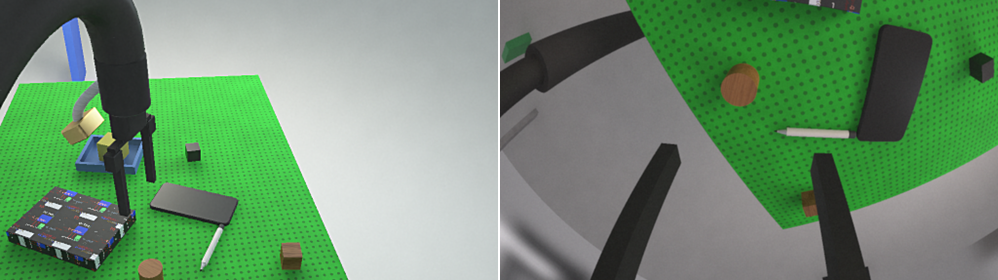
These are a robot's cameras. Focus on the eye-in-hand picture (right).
Operator: Hey, is the hand aimed at the cylinder at <740, 84> to within about 0.05 m? Answer yes or no.
Robot: Yes.
Operator: If I'm the end effector, what's the offset to the block at <809, 203> from my fingertips?
Robot: Right 0.068 m / down 0.206 m / forward 0.131 m.
Operator: Please tell me how far I should go up or down in the end effector's frame to center on the cube at <982, 67>.
Robot: Up 0.031 m.
Operator: Approach-axis distance from fingertips to the cylinder at <740, 84>, please.
Robot: Roughly 0.120 m.
Operator: How far away is the pen at <817, 133> from the hand's fingertips?
Robot: Roughly 0.180 m.
